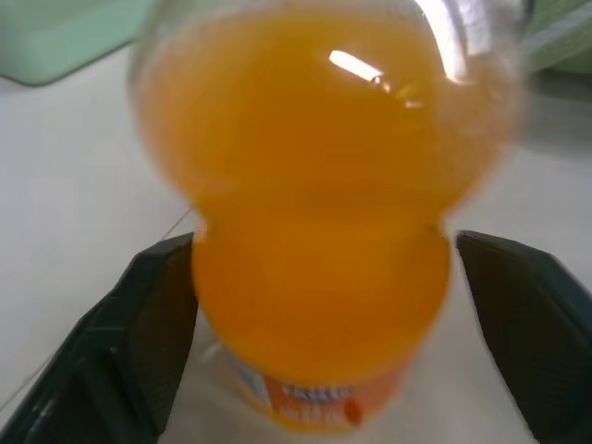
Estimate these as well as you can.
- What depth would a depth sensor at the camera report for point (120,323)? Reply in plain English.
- Looks like 6.1 centimeters.
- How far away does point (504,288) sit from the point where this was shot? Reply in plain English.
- Estimated at 7.8 centimeters.
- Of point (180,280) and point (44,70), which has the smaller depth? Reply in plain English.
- Point (180,280) is in front.
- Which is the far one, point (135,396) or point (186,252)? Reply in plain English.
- Point (186,252) is farther.
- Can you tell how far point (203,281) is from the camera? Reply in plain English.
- About 8.2 centimeters from the camera.
